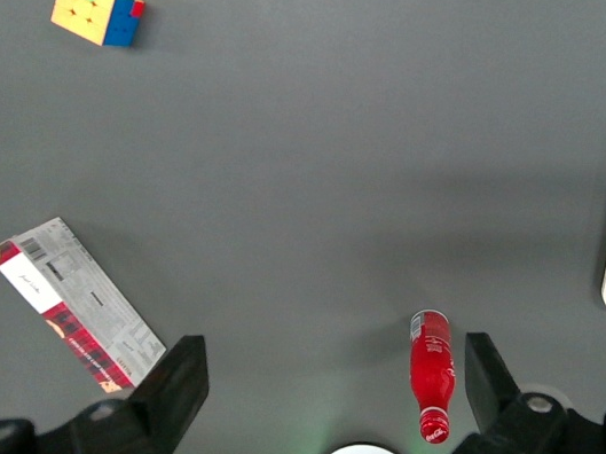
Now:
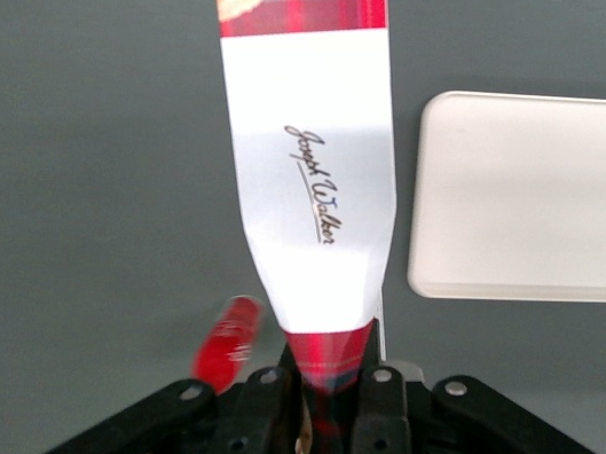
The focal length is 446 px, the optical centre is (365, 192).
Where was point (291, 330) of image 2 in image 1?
moved
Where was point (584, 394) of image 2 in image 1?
out of view
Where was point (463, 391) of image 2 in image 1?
on the gripper
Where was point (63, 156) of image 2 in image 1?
[272, 176]
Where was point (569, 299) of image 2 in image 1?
out of view
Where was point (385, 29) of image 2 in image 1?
moved
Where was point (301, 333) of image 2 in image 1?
moved
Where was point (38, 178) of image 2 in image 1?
[247, 196]
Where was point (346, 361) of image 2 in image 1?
moved
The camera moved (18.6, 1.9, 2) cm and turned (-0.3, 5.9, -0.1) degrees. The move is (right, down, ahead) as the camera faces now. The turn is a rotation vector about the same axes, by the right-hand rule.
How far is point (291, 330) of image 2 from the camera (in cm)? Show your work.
Same point in image 1: it moved, so can't triangulate
Depth by eye: about 12.3 cm
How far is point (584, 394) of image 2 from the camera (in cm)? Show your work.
Same point in image 1: out of view, so can't triangulate
Depth by eye: about 65.2 cm
